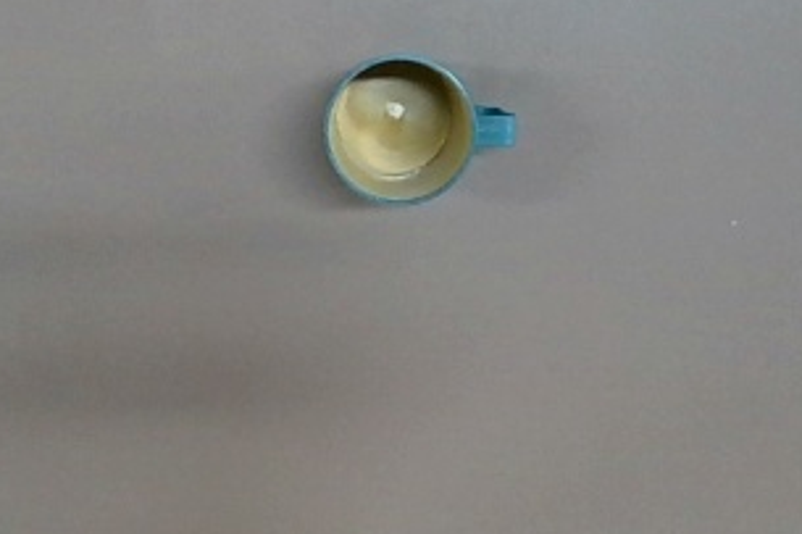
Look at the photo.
Q1. Can you estimate how wide the cup at <403, 122> actually is?
A: 3.7 inches B: 9.5 inches C: 5.9 inches D: 2.3 inches
A1. A

